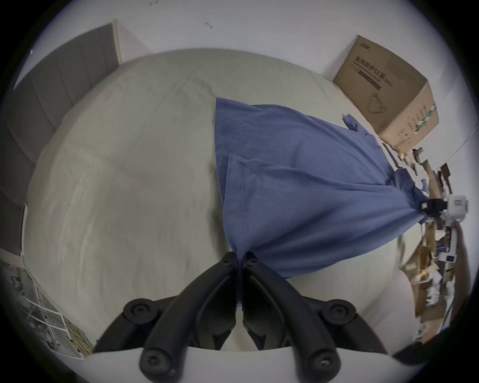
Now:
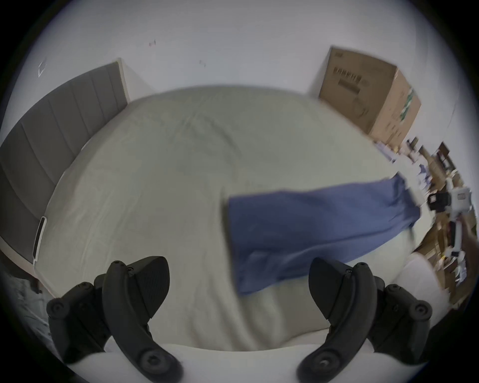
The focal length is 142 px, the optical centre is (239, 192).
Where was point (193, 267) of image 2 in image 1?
[171, 283]
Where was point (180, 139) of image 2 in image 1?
[167, 107]
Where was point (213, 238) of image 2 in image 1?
[195, 249]
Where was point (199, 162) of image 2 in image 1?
[186, 140]
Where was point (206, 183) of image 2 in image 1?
[192, 172]
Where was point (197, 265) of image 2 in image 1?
[176, 280]
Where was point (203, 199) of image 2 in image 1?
[186, 193]
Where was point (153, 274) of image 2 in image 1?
on the gripper
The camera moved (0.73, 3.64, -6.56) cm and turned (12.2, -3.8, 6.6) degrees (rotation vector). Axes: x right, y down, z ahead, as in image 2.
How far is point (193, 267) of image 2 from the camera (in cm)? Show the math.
Match in image 1: (171, 283)
Lens distortion: too large to triangulate
Estimated depth ≈ 17.9 cm
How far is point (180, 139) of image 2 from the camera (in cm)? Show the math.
Match in image 1: (167, 107)
Lens distortion: too large to triangulate
Estimated depth ≈ 35.2 cm
